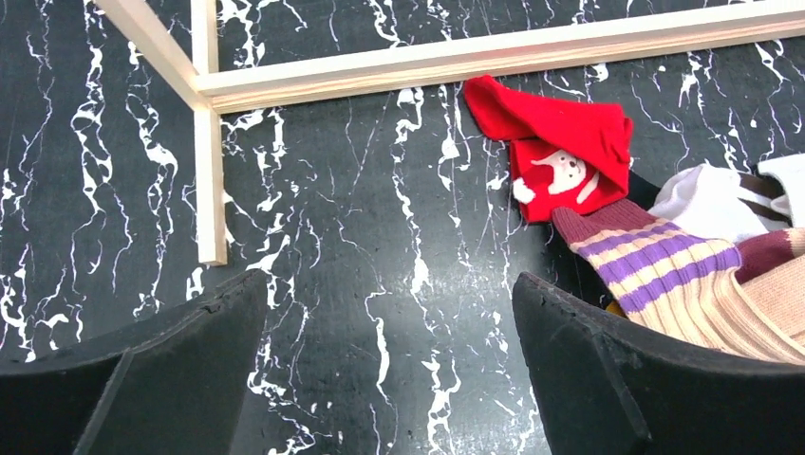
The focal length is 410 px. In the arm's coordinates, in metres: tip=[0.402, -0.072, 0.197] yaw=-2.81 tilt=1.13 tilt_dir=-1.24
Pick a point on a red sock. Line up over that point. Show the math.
Red sock: pixel (569, 136)
Going straight down, the gripper lands at: (388, 310)
Offset right in the picture: about 0.139 m
Offset up in the picture: about 0.131 m
Picture right, in the arm's axes = (cos(yaw), sin(yaw)) = (cos(-2.81), sin(-2.81)) = (-0.946, -0.326)
Picture up, in the arm's axes = (-sin(yaw), cos(yaw)) = (0.326, -0.946)
Move = offset right * picture right + offset up * picture up = 0.139 * (-0.946, -0.326) + 0.131 * (0.326, -0.946) = (-0.089, -0.169) m
Target = tip + move = (0.402, -0.072) + (-0.089, -0.169) = (0.313, -0.241) m
Distance to move = sqrt((-0.089)^2 + (-0.169)^2) = 0.191 m
Lined up before moving (within 0.02 m)? 0.191 >= 0.02, so no
